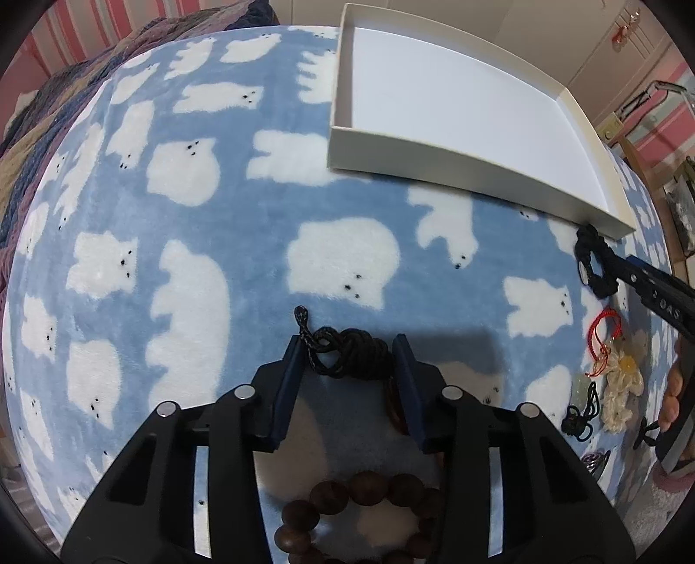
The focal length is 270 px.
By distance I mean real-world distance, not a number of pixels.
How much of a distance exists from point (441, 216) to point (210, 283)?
135 millimetres

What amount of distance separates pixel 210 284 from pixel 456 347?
133 mm

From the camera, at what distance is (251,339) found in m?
0.120

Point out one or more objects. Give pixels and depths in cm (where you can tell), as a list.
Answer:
- shallow white cardboard box lid (456, 163): 13.2 cm
- reddish-brown oval pendant (395, 410)

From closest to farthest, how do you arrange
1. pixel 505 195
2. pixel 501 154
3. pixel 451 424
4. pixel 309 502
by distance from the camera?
pixel 451 424
pixel 309 502
pixel 505 195
pixel 501 154

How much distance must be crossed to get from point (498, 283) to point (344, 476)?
0.462ft

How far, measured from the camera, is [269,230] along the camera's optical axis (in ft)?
0.442

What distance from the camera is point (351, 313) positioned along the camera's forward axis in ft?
0.427

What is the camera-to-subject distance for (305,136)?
6.02 inches

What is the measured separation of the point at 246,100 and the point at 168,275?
135 millimetres

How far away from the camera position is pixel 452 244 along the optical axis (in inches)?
5.85

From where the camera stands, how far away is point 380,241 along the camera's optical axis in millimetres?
143

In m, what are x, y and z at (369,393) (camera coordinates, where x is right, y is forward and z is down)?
(0.011, 0.121, 0.056)

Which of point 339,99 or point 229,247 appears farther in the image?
point 339,99

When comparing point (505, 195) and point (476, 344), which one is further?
point (505, 195)

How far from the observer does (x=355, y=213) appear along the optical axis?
0.475ft

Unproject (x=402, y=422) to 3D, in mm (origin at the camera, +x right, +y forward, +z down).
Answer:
(27, 115, 71)

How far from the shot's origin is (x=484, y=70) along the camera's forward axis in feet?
0.720
